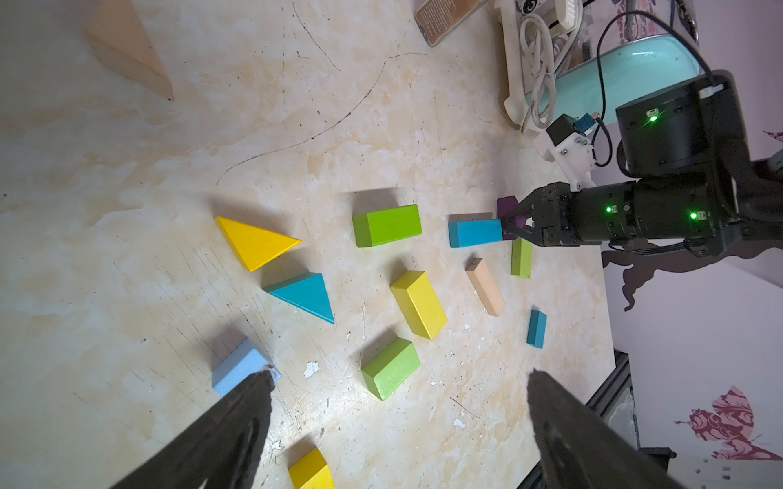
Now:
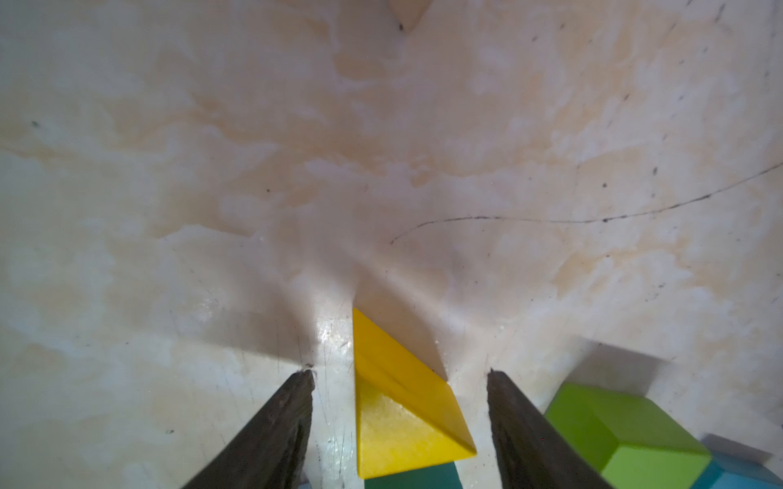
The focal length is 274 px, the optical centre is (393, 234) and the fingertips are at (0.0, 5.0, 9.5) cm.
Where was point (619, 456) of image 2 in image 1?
[371, 219]
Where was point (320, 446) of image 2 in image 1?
[242, 311]
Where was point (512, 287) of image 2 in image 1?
[290, 182]
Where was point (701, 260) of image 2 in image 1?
[370, 138]
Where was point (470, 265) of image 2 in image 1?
[263, 179]
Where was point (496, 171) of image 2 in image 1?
[247, 136]
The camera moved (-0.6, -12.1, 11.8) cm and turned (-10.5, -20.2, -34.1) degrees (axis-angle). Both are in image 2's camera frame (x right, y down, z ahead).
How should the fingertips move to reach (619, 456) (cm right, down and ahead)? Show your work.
Same point in image 1: (371, 219)
Lens distortion: small
Without the rotation = (371, 219) rotated by (10.5, 20.2, 34.1) degrees = (494, 187)
Parallax in y = 187 - 456 = -269 px
Pixels from centre = 187 - 234 = -47 px
Depth = (focal length * move down - pixels from centre * move ahead) / parallax = (274 * (-12.1) - (-47) * 11.8) / (-269) = (-3315.4 - (-554.6)) / (-269) = -2760.8 / (-269) = 10.3 cm
Right of the camera ≈ 8.5 cm
Down from the camera ≈ 7.9 cm
Offset = (right, down, depth) - fingertips = (8.5, 7.9, 10.3) - (0.0, 5.0, 9.5) = (8.5, 2.9, 0.8) cm
Between the fingers? no
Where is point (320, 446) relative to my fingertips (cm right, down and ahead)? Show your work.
Same point in image 1: (242, 311)
Lens distortion: small
Without the rotation = (242, 311) rotated by (10.5, 20.2, 34.1) degrees = (347, 197)
Parallax in y = 197 - 446 = -249 px
Pixels from centre = 197 - 234 = -37 px
Depth = (focal length * move down - pixels from centre * move ahead) / parallax = (274 * (-12.1) - (-37) * 11.8) / (-249) = (-3315.4 - (-436.6)) / (-249) = -2878.8 / (-249) = 11.6 cm
Right of the camera ≈ -3.1 cm
Down from the camera ≈ 8.5 cm
Offset = (right, down, depth) - fingertips = (-3.1, 8.5, 11.6) - (0.0, 5.0, 9.5) = (-3.1, 3.5, 2.1) cm
Between the fingers? no
